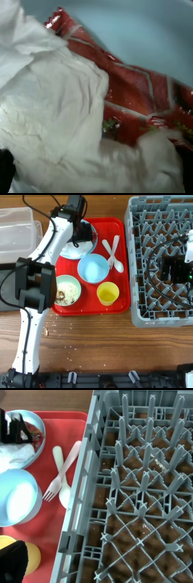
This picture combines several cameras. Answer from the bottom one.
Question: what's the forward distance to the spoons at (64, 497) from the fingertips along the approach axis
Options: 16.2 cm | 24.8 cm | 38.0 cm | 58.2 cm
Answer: 24.8 cm

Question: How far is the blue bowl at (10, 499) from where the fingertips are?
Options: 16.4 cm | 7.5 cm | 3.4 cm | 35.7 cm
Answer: 35.7 cm

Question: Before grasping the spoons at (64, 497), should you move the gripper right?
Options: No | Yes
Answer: No

